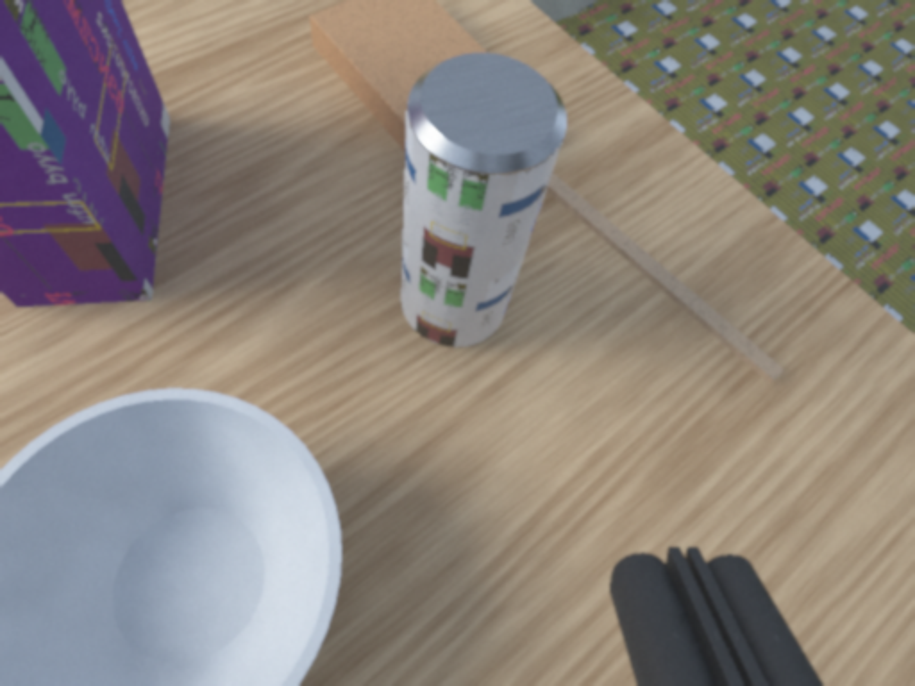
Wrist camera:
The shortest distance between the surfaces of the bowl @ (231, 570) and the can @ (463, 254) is 3.2 inches.
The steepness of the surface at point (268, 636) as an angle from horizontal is 52°.
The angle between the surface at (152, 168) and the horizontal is 90°.
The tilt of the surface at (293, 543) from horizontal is 54°.
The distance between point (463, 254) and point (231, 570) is 6.1 inches.
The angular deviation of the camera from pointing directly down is 27°.
